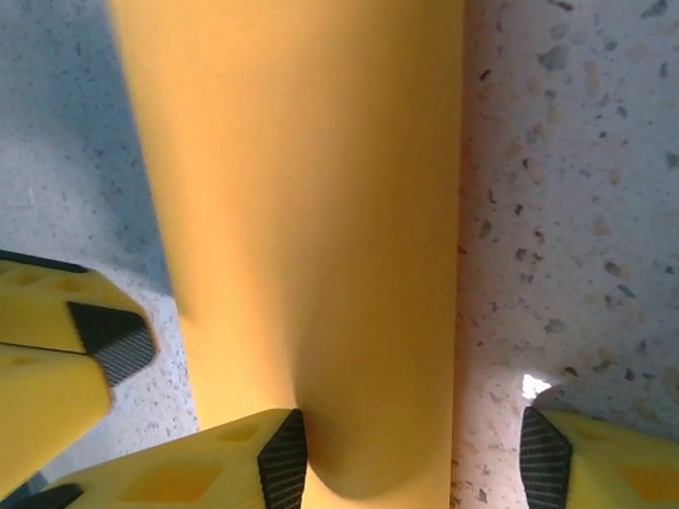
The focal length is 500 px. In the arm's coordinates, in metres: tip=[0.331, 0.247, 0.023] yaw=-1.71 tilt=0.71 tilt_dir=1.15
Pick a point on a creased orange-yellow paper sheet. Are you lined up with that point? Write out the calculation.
Creased orange-yellow paper sheet: at (295, 66)
Where the gripper would land if lowered straight down: (436, 417)
Offset right in the image ≈ -0.016 m
Offset up in the image ≈ 0.065 m
Image right, in the arm's axes = (cos(yaw), sin(yaw)) = (cos(-1.71), sin(-1.71)) = (-0.139, -0.990)
Image up, in the arm's axes = (-sin(yaw), cos(yaw)) = (0.990, -0.139)
Move = offset right × image right + offset up × image up = -0.016 × (-0.139, -0.990) + 0.065 × (0.990, -0.139) = (0.067, 0.007) m
New position = tip + move = (0.331, 0.247) + (0.067, 0.007) = (0.398, 0.254) m
Length of the move = √(0.067² + 0.007²) = 0.067 m
Lined up (within 0.02 m)? 0.067 ≥ 0.02, so no
